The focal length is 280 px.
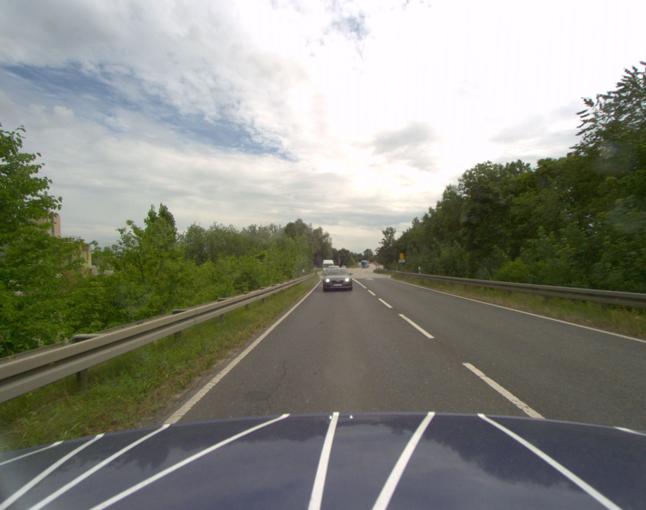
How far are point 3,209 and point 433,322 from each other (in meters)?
8.95

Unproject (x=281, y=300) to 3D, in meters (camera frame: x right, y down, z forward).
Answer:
(-1.72, 2.00, 12.16)

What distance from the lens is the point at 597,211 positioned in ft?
46.4

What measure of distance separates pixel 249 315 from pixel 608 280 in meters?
11.6

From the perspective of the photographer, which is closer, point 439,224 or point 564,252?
point 564,252

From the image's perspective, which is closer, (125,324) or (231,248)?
(125,324)

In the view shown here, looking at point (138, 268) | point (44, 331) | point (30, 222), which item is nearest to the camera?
point (44, 331)

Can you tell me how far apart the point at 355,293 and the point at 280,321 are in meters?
8.50

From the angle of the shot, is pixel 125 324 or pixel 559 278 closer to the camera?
pixel 125 324

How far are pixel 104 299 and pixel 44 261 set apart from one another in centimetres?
245

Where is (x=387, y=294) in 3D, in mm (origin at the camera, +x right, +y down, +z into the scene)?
(3645, 2239, 15521)

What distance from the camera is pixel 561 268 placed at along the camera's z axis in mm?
9922

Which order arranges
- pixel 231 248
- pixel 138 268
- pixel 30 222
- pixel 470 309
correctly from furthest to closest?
pixel 231 248 > pixel 470 309 > pixel 138 268 > pixel 30 222

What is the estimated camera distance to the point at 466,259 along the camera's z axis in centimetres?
1793

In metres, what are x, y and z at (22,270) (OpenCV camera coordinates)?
(-4.53, 0.25, 4.50)

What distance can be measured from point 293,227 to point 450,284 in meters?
59.0

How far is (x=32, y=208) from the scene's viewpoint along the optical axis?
550 cm

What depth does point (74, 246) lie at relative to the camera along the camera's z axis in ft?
19.3

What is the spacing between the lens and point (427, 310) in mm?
9775

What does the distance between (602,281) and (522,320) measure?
387 cm

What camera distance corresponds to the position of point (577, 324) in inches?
259

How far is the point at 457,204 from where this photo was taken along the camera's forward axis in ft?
97.6

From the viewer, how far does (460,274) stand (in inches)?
771
